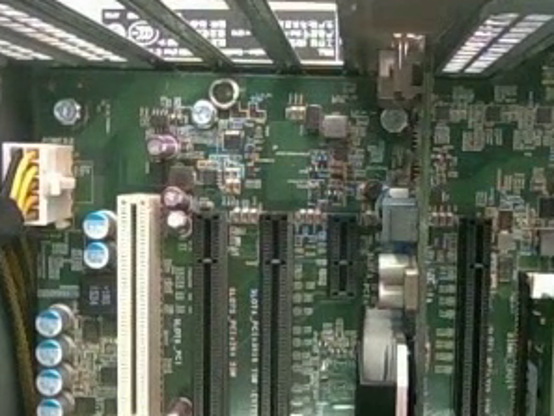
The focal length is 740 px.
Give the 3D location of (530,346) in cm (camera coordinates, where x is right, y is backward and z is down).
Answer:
(8.0, -22.2, 4.4)

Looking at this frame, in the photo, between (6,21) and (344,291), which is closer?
(6,21)

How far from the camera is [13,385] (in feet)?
0.791

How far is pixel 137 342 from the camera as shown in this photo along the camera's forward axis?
8.85 inches

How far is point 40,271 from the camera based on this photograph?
0.238 meters

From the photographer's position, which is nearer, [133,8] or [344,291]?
[133,8]

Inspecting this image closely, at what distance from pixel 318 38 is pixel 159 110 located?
70mm

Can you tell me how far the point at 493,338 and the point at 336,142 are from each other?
79mm

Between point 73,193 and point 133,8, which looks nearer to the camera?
point 133,8

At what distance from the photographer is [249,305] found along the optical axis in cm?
23.3

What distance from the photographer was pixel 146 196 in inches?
8.82

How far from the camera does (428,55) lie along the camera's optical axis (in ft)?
0.603

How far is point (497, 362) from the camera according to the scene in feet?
0.738

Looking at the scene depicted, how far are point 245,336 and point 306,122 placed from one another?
0.069 m

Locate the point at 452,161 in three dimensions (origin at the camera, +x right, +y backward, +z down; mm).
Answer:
(55, -224, -15)

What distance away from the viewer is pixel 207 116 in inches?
9.11

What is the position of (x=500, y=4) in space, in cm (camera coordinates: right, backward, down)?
(3.8, -12.3, -3.5)

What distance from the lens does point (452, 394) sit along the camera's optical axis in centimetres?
22.6

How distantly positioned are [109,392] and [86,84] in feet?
0.314

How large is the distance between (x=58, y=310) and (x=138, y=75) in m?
0.076
